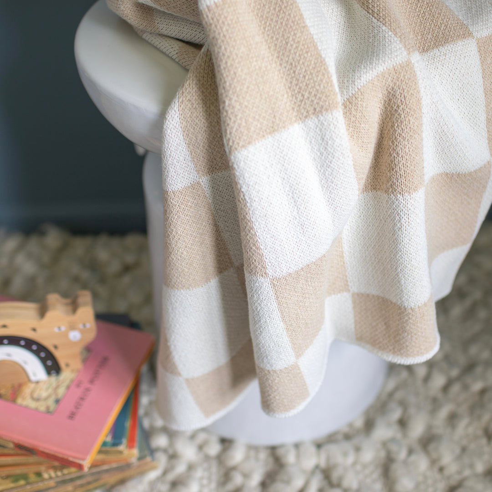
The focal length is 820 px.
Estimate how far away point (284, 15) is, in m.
0.631
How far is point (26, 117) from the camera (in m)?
1.142
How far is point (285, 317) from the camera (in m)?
0.700
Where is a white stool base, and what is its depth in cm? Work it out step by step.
Location: (247, 416)
Endpoints: (143, 177), (338, 427)
Apparent size = sqrt((338 - 143)**2 + (427 - 177)**2) = 317 px
True size ~ 36.0 cm
Distance from the camera = focal length * true size / apparent size = 820 * 36.0 / 317 = 93.1 cm
